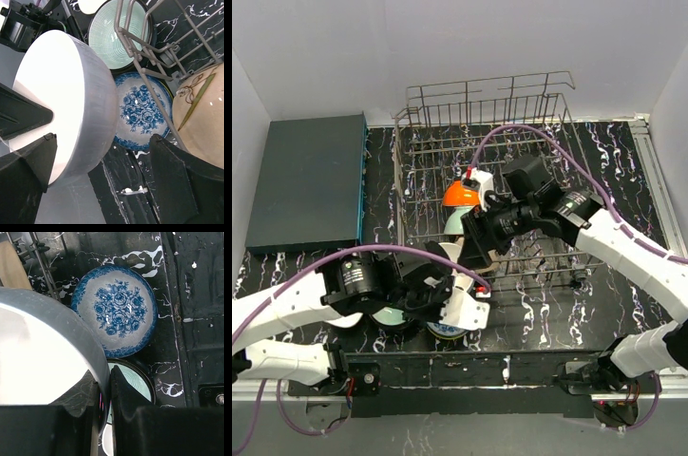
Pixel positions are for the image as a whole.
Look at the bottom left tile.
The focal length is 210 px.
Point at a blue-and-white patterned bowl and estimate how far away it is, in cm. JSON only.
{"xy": [115, 316], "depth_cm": 31.5}
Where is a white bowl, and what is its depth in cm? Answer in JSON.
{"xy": [4, 354], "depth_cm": 15.2}
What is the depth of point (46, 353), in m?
0.15
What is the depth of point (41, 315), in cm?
9.5
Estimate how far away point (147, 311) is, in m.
0.28
